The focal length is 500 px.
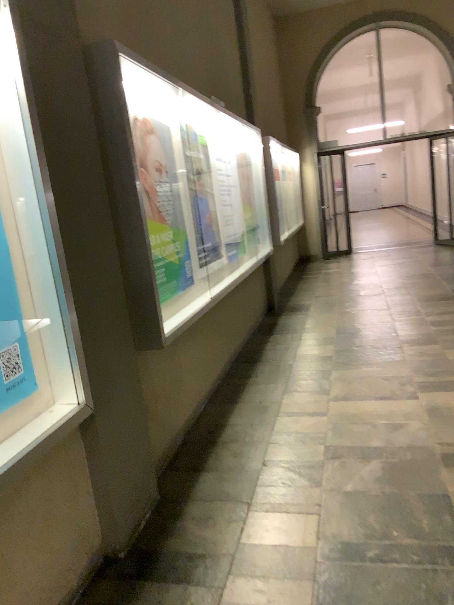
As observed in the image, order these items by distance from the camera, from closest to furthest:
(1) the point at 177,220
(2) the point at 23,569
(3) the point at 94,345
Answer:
(2) the point at 23,569 < (3) the point at 94,345 < (1) the point at 177,220

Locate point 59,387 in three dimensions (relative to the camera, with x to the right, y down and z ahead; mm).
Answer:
(-606, 334, 1823)

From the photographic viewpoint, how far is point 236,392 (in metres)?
3.86

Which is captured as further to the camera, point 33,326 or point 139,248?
point 139,248

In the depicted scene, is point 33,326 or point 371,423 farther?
point 371,423

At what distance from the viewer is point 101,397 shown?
83.4 inches

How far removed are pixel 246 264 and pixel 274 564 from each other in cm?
298

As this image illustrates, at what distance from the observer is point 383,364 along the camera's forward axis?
405 cm

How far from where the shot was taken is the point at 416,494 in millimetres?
2322

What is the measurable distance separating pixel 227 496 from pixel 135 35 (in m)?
2.75

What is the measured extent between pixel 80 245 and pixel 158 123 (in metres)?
1.29

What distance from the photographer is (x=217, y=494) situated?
99.4 inches

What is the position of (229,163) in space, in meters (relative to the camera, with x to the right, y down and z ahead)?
(0.03, -1.19, 4.50)

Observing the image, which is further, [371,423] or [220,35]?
[220,35]

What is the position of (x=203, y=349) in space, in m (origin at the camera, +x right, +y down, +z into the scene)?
(-0.16, 0.39, 3.64)

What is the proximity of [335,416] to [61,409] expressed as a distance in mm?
1943

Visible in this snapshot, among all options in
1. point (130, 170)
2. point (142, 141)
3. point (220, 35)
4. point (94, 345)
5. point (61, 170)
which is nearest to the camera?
point (61, 170)

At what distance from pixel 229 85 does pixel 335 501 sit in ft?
12.7

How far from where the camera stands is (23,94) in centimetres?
167

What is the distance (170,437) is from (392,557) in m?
1.44

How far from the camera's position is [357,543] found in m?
2.05

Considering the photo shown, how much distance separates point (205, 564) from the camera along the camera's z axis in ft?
6.70

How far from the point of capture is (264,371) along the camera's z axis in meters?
4.23
